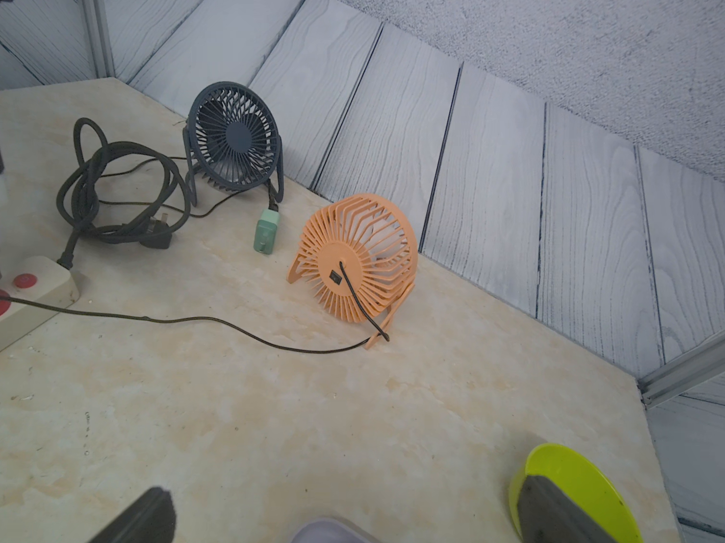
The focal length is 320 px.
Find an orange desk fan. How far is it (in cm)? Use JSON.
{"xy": [357, 233], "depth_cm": 34.6}
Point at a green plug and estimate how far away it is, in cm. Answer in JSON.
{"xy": [268, 225], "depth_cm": 42.1}
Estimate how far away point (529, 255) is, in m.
0.51
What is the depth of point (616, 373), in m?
0.50
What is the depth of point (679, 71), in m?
0.35
